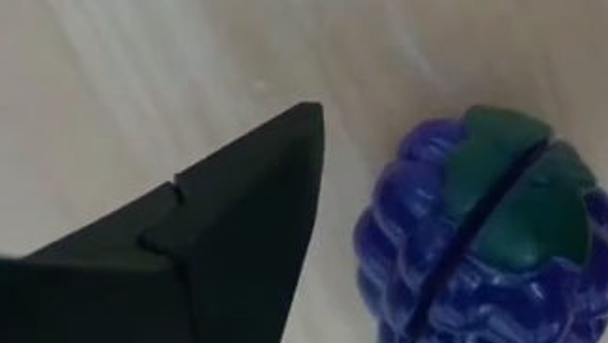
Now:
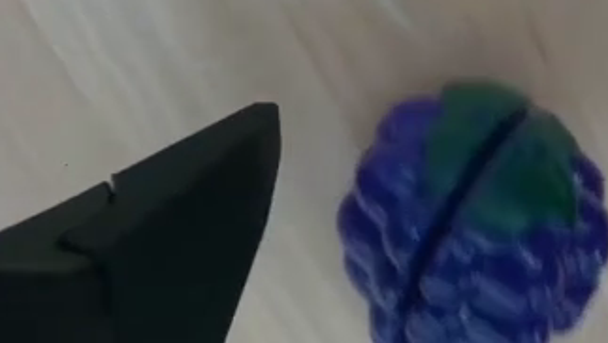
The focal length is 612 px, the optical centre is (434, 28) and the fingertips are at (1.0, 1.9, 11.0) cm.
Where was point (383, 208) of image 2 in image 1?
[400, 228]
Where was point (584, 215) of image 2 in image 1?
[597, 252]
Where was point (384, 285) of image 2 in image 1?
[396, 305]
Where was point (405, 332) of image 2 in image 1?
out of view
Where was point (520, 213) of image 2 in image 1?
[533, 246]
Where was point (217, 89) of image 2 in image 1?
[233, 105]
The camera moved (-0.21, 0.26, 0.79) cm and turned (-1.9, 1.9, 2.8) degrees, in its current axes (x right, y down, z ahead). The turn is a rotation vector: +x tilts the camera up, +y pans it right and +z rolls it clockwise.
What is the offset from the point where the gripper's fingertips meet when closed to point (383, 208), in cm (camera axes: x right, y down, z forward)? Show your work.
Match in image 1: (400, 228)
Lens distortion: small
Corrected for the turn = (400, 228) rotated by (1.9, -1.9, -2.8) degrees = (389, 208)
Parallax in x = 389 - 383 = 6 px, too small to triangulate
Estimated depth ≈ 11.2 cm
Right of the camera = (x - centre x) × depth / focal length = (383 - 434) × 11.2 / 612 = -0.9 cm
Down from the camera = (y - centre y) × depth / focal length = (208 - 28) × 11.2 / 612 = 3.3 cm
Offset = (right, down, depth) - fingertips = (-0.9, 3.3, 11.2) - (1.0, 1.9, 11.0) = (-1.9, 1.4, 0.2) cm
Between the fingers? maybe
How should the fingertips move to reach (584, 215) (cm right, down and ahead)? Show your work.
Match in image 1: (597, 252)
Lens distortion: small
Corrected for the turn = (597, 252) rotated by (1.9, -1.9, -2.8) degrees = (584, 220)
Parallax in y = 220 - 215 = 5 px, too small to triangulate
Estimated depth ≈ 11.1 cm
Right of the camera = (x - centre x) × depth / focal length = (584 - 434) × 11.1 / 612 = 2.7 cm
Down from the camera = (y - centre y) × depth / focal length = (215 - 28) × 11.1 / 612 = 3.4 cm
Offset = (right, down, depth) - fingertips = (2.7, 3.4, 11.1) - (1.0, 1.9, 11.0) = (1.7, 1.5, 0.1) cm
Between the fingers? maybe
